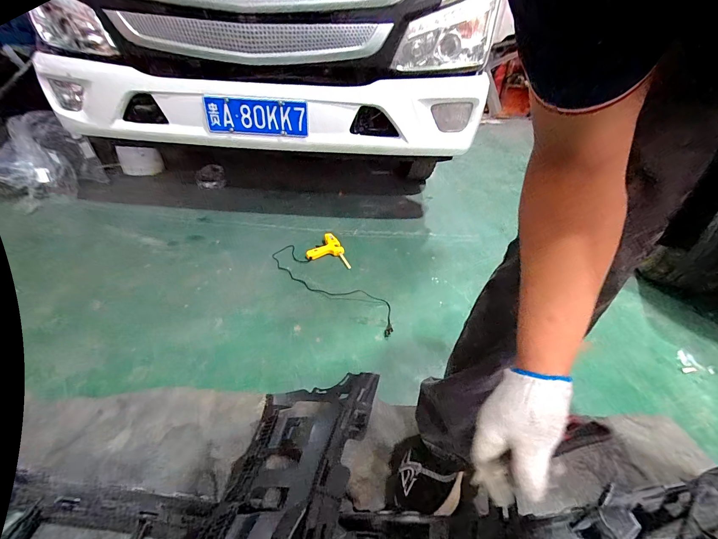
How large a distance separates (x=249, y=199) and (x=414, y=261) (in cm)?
117.0

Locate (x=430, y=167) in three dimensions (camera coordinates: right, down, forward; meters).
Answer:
(0.505, -0.714, 2.243)

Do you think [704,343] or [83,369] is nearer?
[83,369]

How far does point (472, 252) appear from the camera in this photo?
1445 mm

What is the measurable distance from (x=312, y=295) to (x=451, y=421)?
656mm

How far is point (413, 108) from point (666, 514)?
130.4 cm

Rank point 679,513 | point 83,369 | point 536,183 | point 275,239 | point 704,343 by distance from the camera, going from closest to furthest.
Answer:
point 536,183, point 679,513, point 83,369, point 704,343, point 275,239

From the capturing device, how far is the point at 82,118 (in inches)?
54.99

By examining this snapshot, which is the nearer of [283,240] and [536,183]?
[536,183]

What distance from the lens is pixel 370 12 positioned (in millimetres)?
1132

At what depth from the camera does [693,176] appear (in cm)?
36.5

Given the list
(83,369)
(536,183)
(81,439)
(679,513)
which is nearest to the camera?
(536,183)

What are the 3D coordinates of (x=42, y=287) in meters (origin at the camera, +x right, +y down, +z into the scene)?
(-1.050, 0.060, 1.056)

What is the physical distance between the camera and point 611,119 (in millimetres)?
286

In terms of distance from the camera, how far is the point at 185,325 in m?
0.974

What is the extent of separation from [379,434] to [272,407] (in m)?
0.239

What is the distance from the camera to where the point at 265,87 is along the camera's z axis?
1.249 m

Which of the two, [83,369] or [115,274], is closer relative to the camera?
[83,369]

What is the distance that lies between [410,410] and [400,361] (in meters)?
0.147

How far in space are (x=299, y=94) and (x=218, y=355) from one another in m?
1.031

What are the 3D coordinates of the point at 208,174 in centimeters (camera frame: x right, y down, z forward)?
(-99.5, -62.6, 209.9)

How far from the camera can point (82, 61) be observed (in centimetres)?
123.1

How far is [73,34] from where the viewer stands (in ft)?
4.455
